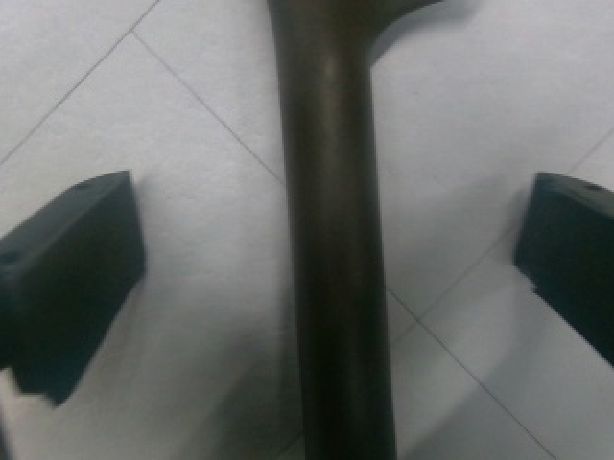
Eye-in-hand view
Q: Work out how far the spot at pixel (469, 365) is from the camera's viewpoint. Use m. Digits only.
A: 0.10
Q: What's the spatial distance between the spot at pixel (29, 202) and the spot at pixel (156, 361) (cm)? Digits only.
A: 5
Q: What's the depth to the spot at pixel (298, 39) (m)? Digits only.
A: 0.08
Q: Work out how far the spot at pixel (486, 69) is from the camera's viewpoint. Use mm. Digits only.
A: 94
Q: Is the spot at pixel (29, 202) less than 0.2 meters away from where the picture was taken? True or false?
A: true
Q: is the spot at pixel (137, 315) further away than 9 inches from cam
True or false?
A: false
